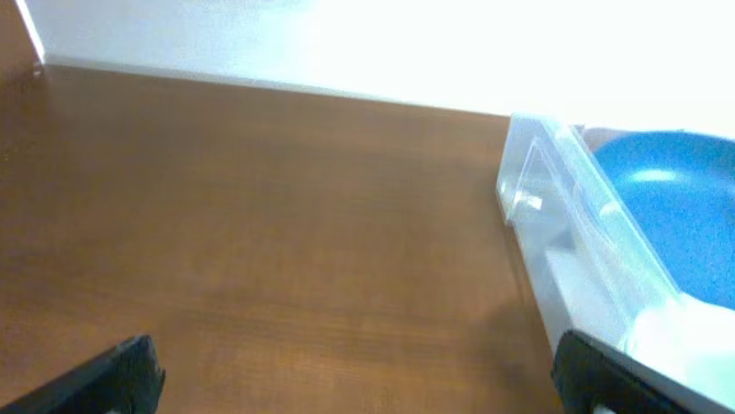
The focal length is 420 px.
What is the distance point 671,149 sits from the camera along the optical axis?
38.7cm

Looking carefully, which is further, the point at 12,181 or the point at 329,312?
the point at 12,181

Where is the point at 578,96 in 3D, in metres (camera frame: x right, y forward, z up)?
(0.299, 0.586, 0.157)

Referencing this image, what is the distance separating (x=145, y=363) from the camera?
8.9 cm

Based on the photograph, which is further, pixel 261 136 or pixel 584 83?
pixel 584 83

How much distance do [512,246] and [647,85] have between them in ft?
1.208

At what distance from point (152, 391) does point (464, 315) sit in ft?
0.864

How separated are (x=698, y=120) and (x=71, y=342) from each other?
2.530 ft

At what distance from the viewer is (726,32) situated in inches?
20.37

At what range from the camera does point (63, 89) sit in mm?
560

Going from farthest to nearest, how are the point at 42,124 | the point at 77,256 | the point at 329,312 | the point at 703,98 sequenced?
the point at 703,98 → the point at 42,124 → the point at 77,256 → the point at 329,312

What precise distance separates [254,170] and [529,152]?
0.911ft

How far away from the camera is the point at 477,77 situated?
0.584m

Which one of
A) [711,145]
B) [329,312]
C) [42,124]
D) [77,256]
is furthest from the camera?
[42,124]

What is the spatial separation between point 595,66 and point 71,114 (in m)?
0.684

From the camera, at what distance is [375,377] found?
274 millimetres

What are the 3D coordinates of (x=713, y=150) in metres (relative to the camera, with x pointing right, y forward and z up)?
(0.318, 0.380, 0.051)

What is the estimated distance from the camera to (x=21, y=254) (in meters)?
0.330

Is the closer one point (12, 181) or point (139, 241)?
point (139, 241)

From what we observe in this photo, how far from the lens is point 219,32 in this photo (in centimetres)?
57.8

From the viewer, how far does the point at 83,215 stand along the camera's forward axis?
37.0 cm

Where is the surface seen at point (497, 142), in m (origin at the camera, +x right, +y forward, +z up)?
(0.170, 0.544, 0.085)

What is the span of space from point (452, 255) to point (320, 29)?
0.372m
